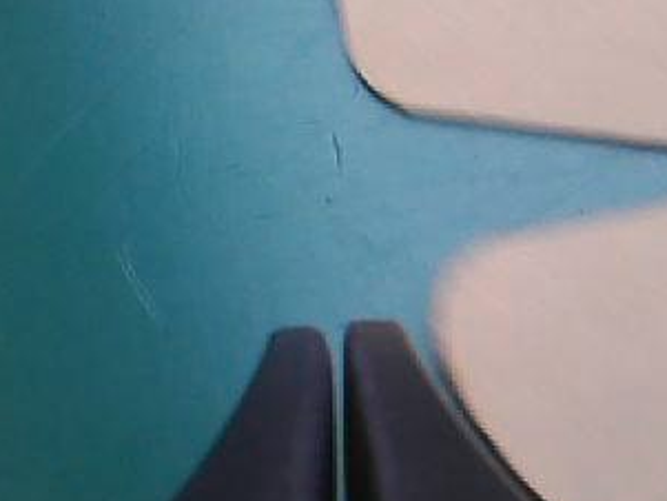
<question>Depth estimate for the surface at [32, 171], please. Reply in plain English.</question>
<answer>The estimated depth of the surface at [32, 171] from the camera is 26.0 cm.</answer>
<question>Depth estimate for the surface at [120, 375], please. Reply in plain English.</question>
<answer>The estimated depth of the surface at [120, 375] from the camera is 24.4 cm.</answer>
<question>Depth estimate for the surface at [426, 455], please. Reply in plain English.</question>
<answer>The estimated depth of the surface at [426, 455] from the camera is 9.1 cm.</answer>
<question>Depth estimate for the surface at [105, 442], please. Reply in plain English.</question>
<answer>The estimated depth of the surface at [105, 442] from the camera is 24.0 cm.</answer>
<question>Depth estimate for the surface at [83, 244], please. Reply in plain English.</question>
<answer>The estimated depth of the surface at [83, 244] from the camera is 25.4 cm.</answer>
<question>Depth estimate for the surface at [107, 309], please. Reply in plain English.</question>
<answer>The estimated depth of the surface at [107, 309] from the camera is 24.8 cm.</answer>
